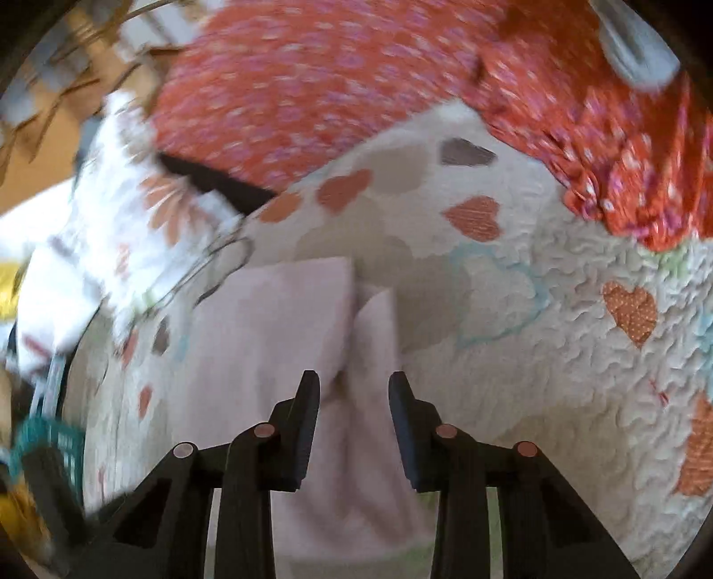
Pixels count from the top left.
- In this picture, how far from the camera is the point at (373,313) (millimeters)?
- 209 mm.
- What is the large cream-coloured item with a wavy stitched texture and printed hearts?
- A quilted bedspread
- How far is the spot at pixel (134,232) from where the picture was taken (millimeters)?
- 360 mm.
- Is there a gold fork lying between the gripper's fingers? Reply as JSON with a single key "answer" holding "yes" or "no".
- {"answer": "no"}
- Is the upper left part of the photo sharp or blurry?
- Blurry
